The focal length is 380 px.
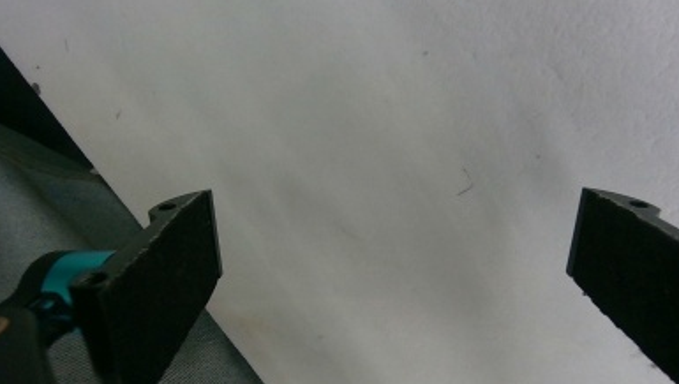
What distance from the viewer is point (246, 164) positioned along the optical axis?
11.9 cm

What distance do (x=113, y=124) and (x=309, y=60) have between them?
65 mm

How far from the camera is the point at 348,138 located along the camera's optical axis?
0.114 metres

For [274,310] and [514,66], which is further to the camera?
[274,310]

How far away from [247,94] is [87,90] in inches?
1.97

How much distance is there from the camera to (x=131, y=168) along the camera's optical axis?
124 millimetres

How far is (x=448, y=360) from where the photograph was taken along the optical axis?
0.132 meters

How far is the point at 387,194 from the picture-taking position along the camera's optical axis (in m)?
0.117

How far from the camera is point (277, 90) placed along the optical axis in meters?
0.112

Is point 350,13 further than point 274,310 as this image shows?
No

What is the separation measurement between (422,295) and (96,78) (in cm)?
12.2

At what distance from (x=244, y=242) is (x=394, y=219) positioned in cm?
5.0

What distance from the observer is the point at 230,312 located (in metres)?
0.136

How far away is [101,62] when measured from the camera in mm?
115

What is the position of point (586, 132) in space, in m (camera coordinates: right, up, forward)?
(0.070, 0.017, 0.106)

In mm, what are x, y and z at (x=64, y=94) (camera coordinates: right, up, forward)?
(-84, 30, 119)

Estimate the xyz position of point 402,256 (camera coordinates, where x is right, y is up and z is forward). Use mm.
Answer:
(20, -21, 123)

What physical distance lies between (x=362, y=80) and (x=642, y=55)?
76 mm

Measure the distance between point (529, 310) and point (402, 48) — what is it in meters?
0.093

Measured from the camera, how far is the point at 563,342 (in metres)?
0.125

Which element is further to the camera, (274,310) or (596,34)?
(274,310)
